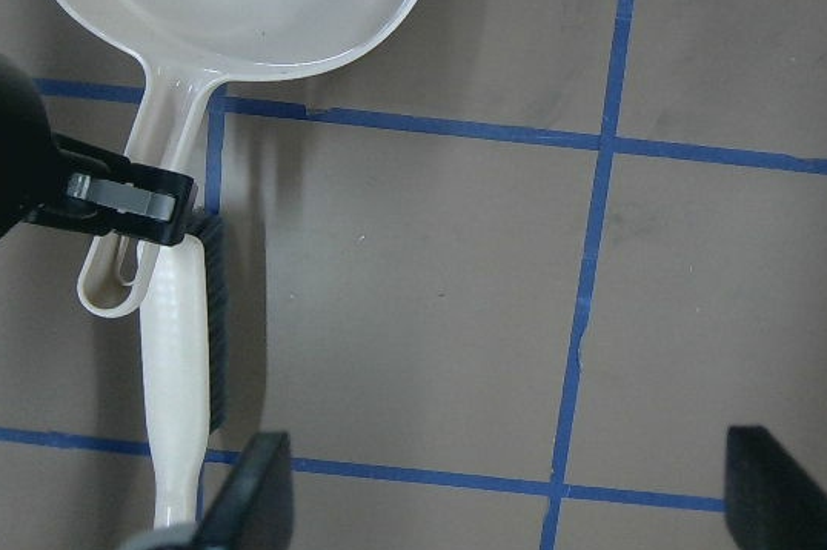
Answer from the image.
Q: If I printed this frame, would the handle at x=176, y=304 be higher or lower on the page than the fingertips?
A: The handle at x=176, y=304 is higher in the frame.
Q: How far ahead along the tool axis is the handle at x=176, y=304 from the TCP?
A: About 247 millimeters, forward only.
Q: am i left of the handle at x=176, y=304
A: no
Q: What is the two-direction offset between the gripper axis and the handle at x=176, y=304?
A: Move 172 millimeters to the left and 31 millimeters down.
